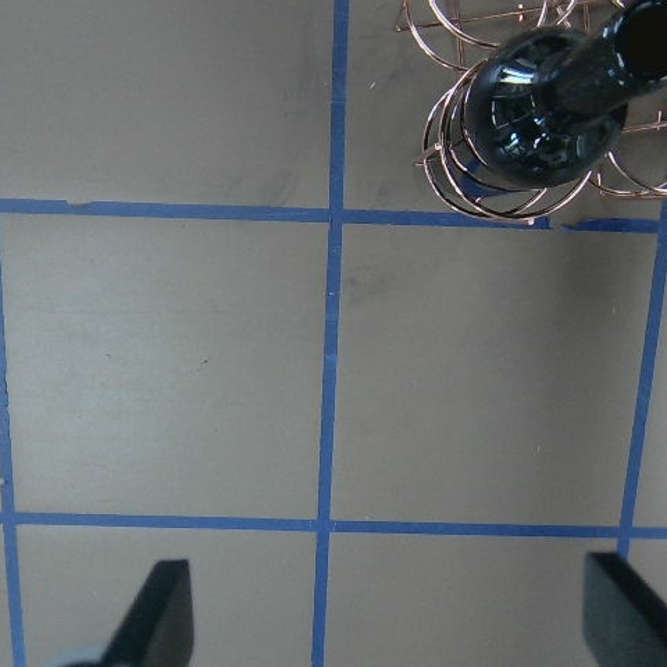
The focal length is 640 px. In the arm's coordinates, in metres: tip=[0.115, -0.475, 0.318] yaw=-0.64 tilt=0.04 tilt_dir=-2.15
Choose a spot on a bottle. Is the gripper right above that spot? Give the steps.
Bottle: at (546, 103)
Where the gripper would land: (351, 354)
Gap right in the image ≈ 0.077 m
Gap up in the image ≈ 0.137 m
Image right, in the arm's axes = (cos(yaw), sin(yaw)) = (cos(-0.64), sin(-0.64)) = (0.802, -0.597)
Image up, in the arm's axes = (-sin(yaw), cos(yaw)) = (0.597, 0.802)
Move = gap right × image right + gap up × image up = 0.077 × (0.802, -0.597) + 0.137 × (0.597, 0.802) = (0.144, 0.064) m
New position = tip + move = (0.115, -0.475) + (0.144, 0.064) = (0.259, -0.411) m
Length of the move = √(0.144² + 0.064²) = 0.158 m
Lined up (within 0.02 m)? 0.158 ≥ 0.02, so no
